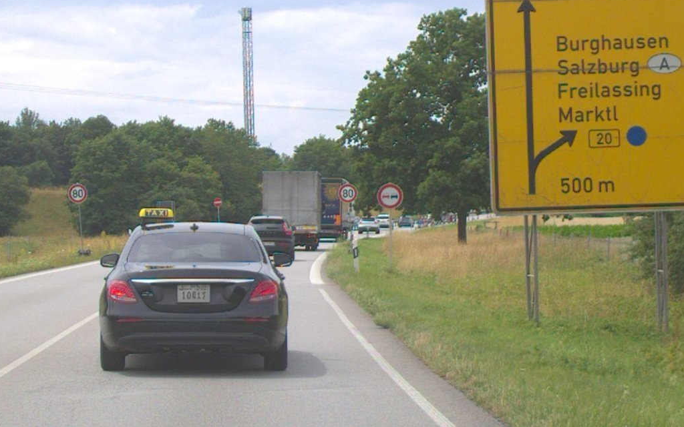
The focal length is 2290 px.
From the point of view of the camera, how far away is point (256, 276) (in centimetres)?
2084

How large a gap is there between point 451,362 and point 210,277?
3.43 m

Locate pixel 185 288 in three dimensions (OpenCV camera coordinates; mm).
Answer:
(-1421, 674, 20713)

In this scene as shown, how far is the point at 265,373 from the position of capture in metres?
22.6

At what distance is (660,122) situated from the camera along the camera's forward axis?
32.3 metres

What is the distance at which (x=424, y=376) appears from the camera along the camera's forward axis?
22020 millimetres

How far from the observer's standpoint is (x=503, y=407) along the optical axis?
722 inches

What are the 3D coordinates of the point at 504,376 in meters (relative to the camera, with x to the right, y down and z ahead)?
(1.45, 1.45, 20.51)

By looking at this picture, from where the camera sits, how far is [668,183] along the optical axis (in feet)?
107

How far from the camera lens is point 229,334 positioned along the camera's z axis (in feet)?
68.0

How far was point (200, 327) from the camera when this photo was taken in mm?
20617

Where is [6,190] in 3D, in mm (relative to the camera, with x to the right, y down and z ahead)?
(-9798, -674, 66490)

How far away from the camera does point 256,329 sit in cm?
2074

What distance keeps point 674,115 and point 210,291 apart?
13064mm
